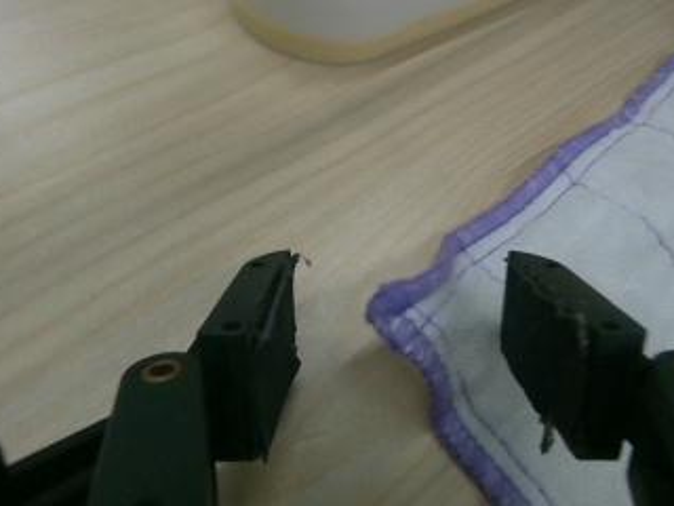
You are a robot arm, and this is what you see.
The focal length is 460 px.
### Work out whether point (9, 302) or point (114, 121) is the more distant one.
Point (114, 121).

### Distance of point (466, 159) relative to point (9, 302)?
12.5 cm.

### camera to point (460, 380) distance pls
10.8 cm.

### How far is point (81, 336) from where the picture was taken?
10.4 cm.

